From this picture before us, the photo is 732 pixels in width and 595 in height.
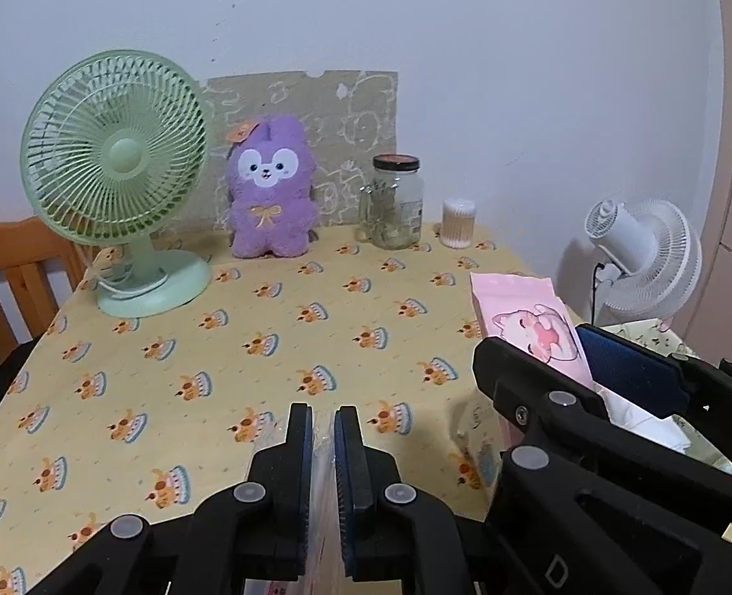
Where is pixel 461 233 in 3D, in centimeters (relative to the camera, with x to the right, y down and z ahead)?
(15.5, -10.4, 62.4)

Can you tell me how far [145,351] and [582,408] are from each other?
1.380 ft

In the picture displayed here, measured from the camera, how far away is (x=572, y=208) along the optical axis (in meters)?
0.798

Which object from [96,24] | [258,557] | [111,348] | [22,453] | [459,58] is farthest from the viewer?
[459,58]

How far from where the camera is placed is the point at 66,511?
20.3cm

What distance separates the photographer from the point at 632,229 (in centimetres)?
63.6

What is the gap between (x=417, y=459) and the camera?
0.935ft

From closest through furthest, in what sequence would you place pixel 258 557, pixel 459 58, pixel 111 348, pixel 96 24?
pixel 258 557
pixel 111 348
pixel 96 24
pixel 459 58

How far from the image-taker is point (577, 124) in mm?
697

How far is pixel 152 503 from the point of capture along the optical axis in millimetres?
229

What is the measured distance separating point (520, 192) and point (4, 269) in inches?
41.58

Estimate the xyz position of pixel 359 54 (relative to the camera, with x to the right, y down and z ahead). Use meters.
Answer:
(0.000, -0.398, 0.560)

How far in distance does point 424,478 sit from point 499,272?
37.4cm

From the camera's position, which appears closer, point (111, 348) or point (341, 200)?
point (111, 348)

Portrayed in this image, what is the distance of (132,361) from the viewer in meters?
0.364

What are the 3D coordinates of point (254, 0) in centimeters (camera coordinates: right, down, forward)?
(-15.7, -47.0, 47.4)

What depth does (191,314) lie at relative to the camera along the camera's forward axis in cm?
44.4

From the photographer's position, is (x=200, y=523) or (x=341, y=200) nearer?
(x=200, y=523)

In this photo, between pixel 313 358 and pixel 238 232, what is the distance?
0.904 feet

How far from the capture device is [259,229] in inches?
21.84

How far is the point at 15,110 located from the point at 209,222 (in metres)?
0.445

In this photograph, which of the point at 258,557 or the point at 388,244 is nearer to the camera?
the point at 258,557

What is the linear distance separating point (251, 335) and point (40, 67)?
60.2cm
